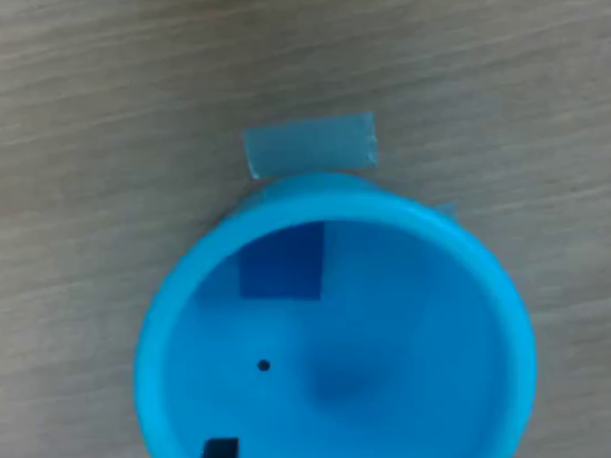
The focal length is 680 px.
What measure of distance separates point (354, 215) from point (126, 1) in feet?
0.367

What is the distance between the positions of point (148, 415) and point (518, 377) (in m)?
0.093

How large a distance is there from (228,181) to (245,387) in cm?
7.2

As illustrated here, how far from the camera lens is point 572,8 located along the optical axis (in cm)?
22.1

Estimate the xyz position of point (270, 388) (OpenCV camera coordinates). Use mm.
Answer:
(-12, 57, 245)

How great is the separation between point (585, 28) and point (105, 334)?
0.194 meters

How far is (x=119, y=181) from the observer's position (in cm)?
23.1

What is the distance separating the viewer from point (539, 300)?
0.813 ft

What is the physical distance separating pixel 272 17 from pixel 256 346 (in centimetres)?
11.3

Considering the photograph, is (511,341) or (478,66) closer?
(511,341)

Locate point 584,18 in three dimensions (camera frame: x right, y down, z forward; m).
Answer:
(0.090, -0.068, 0.222)

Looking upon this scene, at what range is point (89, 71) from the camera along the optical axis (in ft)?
0.724

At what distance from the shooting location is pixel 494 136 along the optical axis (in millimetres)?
231

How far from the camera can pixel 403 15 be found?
22.0cm

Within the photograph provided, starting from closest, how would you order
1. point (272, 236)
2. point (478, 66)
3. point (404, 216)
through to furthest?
point (404, 216) < point (272, 236) < point (478, 66)

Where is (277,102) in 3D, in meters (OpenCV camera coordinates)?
(-0.009, -0.042, 0.226)

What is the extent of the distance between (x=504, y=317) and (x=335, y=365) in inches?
3.53

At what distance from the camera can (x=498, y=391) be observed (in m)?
0.181

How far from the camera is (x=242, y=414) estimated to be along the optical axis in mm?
225

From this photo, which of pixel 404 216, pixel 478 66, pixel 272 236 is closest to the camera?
pixel 404 216

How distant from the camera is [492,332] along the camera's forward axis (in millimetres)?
179

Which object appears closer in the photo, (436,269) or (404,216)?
(404,216)

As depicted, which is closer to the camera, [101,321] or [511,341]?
[511,341]
